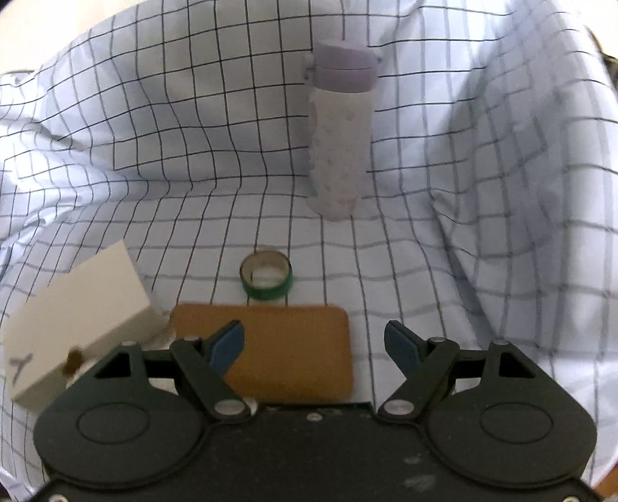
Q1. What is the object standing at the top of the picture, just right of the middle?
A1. It is a pale bottle with a purplish-grey lid.

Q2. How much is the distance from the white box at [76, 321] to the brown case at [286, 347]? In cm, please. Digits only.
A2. 17.0

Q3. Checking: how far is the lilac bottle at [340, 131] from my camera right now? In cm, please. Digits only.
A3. 23.1

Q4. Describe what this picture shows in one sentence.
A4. A black two-fingered gripper is over a white cloth with a dark grid pattern, on which there are a pale bottle with a purplish-grey lid, a green-edged ring like a roll of tape, a flat brown object and a whitish box.

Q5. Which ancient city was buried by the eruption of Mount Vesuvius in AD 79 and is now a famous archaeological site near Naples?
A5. The city was Pompeii.

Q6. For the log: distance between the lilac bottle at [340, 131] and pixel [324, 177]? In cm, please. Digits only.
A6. 5.5

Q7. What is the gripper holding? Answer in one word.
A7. Nothing

